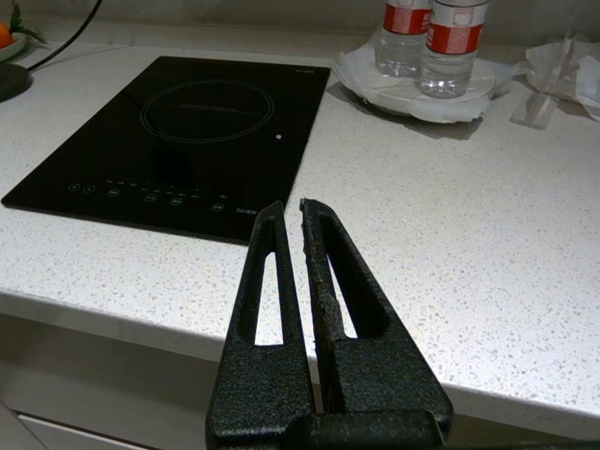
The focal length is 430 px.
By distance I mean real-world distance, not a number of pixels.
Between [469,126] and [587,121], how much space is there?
0.165 metres

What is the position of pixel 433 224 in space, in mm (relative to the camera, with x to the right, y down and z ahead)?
(133, 0, 441)

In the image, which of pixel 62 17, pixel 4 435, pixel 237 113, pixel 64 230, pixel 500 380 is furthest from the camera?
pixel 62 17

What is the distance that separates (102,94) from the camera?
643 mm

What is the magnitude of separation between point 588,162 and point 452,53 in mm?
206

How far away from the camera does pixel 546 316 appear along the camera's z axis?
1.189 feet

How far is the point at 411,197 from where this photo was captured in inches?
18.63

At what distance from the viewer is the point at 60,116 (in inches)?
23.31

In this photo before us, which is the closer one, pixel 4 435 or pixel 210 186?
pixel 210 186

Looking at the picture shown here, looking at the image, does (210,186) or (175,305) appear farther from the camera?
(210,186)

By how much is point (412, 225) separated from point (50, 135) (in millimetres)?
479

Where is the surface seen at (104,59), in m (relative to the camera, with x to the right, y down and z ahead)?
(-0.354, -0.300, 0.747)

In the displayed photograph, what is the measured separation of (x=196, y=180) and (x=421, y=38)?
0.371m

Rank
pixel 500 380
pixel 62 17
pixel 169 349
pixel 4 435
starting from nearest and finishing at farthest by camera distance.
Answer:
pixel 500 380 < pixel 169 349 < pixel 4 435 < pixel 62 17

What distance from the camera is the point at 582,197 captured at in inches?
18.96

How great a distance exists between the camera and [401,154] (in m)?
0.535

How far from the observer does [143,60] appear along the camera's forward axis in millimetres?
740

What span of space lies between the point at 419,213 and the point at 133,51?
621mm

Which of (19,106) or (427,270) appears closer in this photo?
(427,270)

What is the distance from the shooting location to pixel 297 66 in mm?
717

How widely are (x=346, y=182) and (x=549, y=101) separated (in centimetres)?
33.5

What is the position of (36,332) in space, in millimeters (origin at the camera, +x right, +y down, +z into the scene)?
(-288, 118, 442)

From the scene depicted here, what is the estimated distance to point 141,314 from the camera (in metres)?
0.348
